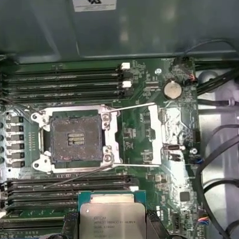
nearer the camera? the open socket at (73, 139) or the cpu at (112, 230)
The cpu.

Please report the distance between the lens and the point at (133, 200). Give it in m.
0.153 m.

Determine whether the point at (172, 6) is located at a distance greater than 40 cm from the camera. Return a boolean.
False

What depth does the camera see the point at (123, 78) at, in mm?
261 mm.

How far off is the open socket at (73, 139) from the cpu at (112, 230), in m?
0.133 m.

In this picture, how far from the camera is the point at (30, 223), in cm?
24.9 cm.

